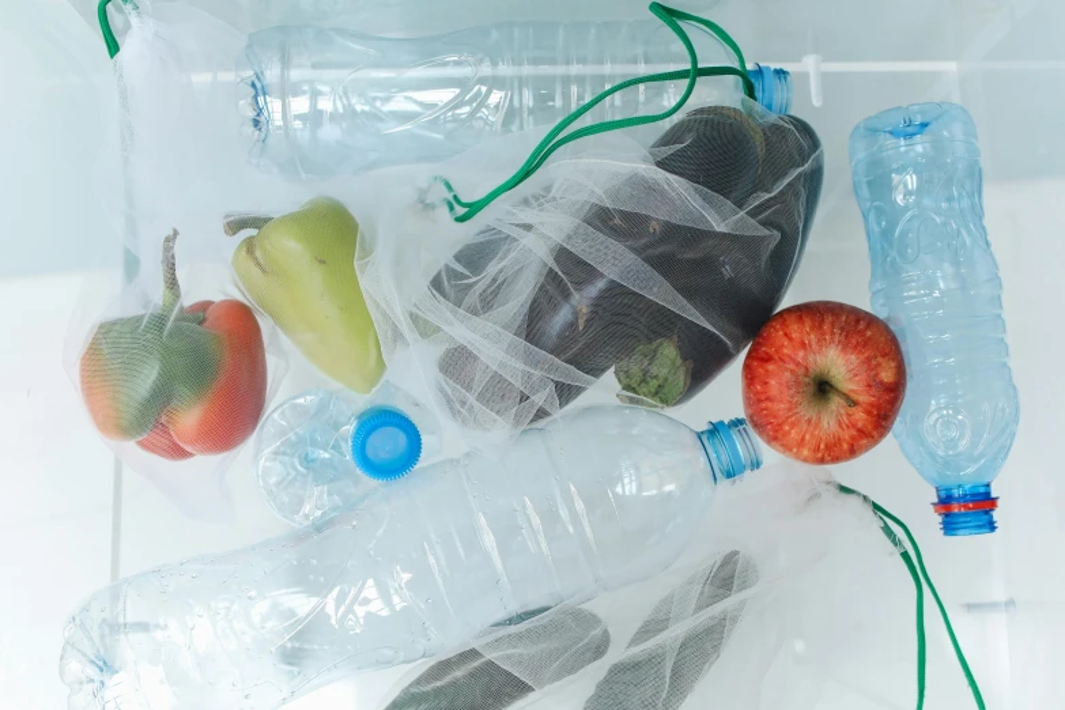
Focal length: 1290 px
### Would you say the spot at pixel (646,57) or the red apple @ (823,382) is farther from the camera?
The spot at pixel (646,57).

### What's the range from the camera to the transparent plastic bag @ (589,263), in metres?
Approximately 0.551 metres.

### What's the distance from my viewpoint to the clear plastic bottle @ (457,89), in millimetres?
Approximately 668 millimetres.

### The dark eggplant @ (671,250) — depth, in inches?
Approximately 22.0 inches.

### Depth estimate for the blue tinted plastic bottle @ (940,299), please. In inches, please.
Approximately 24.1 inches.

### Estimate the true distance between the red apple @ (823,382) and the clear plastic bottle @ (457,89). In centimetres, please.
Approximately 25.1 centimetres.

